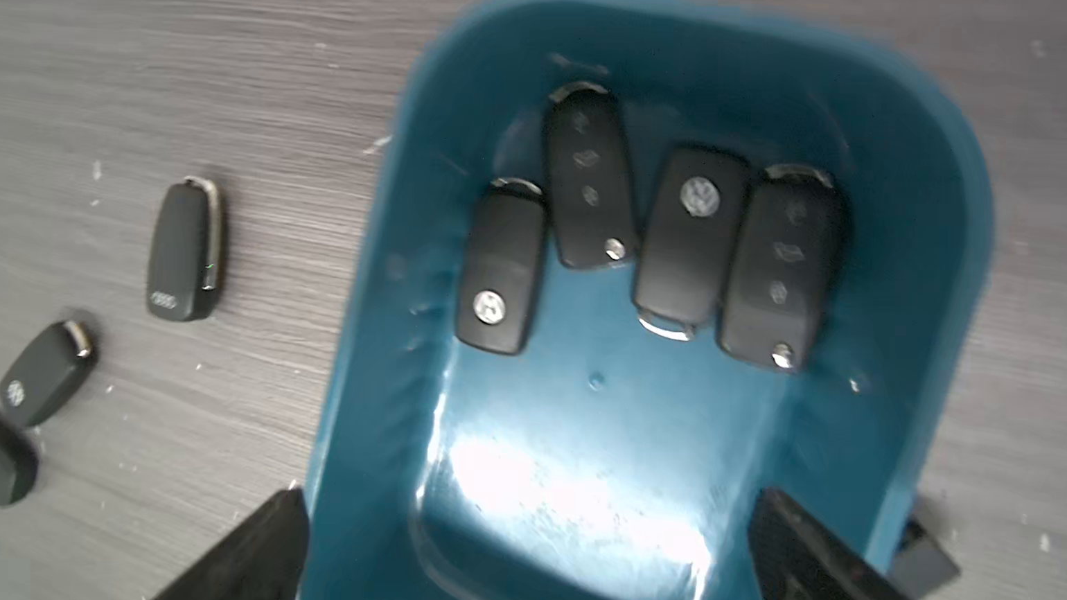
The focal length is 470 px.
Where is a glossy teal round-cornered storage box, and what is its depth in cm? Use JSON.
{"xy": [532, 495], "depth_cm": 20.6}
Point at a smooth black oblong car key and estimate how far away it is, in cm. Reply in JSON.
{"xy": [795, 220], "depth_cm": 15.9}
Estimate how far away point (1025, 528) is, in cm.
16.4
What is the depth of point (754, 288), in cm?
16.2
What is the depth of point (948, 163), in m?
0.11
